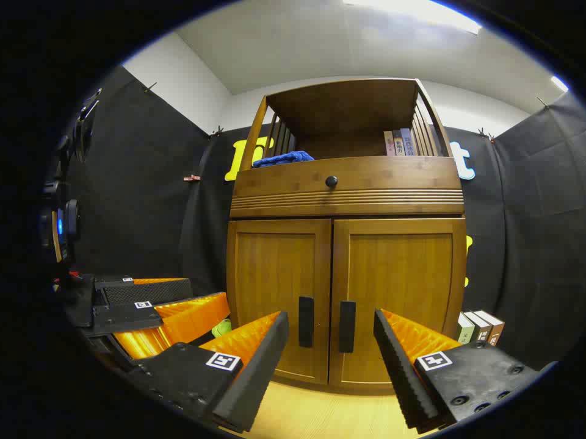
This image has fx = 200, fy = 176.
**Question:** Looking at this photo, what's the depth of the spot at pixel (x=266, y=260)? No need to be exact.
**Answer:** 44 centimeters

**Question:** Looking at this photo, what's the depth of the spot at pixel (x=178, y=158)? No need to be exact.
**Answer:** 96 centimeters

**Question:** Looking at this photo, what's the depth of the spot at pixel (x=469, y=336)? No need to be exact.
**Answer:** 27 centimeters

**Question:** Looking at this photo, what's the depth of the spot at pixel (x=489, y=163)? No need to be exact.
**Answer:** 65 centimeters

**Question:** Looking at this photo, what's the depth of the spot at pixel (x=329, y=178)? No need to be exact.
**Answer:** 40 centimeters

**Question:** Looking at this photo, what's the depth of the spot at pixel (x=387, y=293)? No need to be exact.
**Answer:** 32 centimeters

